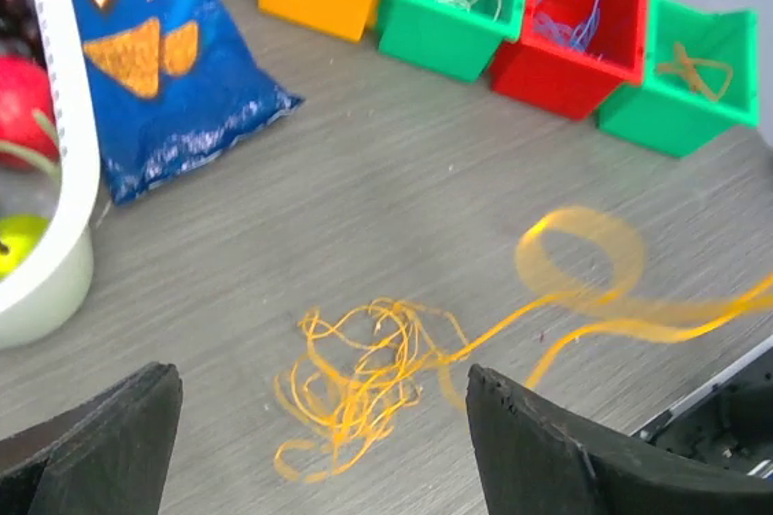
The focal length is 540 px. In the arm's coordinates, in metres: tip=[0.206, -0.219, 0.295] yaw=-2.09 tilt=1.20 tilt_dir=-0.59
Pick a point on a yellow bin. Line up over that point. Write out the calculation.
Yellow bin: pixel (338, 8)
Going straight down, the gripper lands at: (255, 450)
Error right in the image ≈ 0.052 m
Error up in the image ≈ 0.385 m
Image right, in the arm's axes = (cos(yaw), sin(yaw)) = (cos(-2.09), sin(-2.09)) = (-0.496, -0.868)
Image up, in the arm's axes = (-sin(yaw), cos(yaw)) = (0.868, -0.496)
Move = error right × image right + error up × image up = 0.052 × (-0.496, -0.868) + 0.385 × (0.868, -0.496) = (0.308, -0.236) m
Target = tip + move = (0.206, -0.219) + (0.308, -0.236) = (0.514, -0.455) m
Distance to move = √(0.308² + (-0.236)²) = 0.388 m
Lined up already (within 0.02 m)? 0.388 ≥ 0.02, so no
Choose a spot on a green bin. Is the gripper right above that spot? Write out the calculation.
Green bin: pixel (445, 39)
Going straight down, the gripper lands at: (255, 450)
Error right in the image ≈ 0.151 m
Error up in the image ≈ 0.360 m
Image right, in the arm's axes = (cos(yaw), sin(yaw)) = (cos(-2.09), sin(-2.09)) = (-0.496, -0.868)
Image up, in the arm's axes = (-sin(yaw), cos(yaw)) = (0.868, -0.496)
Move = error right × image right + error up × image up = 0.151 × (-0.496, -0.868) + 0.360 × (0.868, -0.496) = (0.238, -0.310) m
Target = tip + move = (0.206, -0.219) + (0.238, -0.310) = (0.444, -0.529) m
Distance to move = √(0.238² + (-0.310)²) = 0.391 m
Lined up (within 0.02 m)? 0.391 ≥ 0.02, so no
